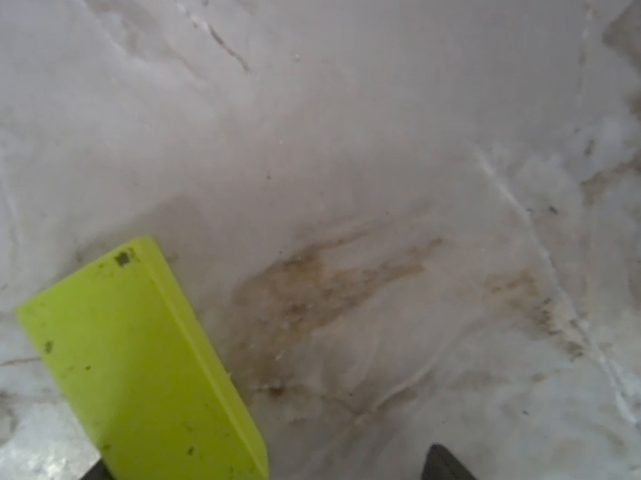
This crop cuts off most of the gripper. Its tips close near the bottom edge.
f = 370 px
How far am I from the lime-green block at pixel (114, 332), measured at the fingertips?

51 mm

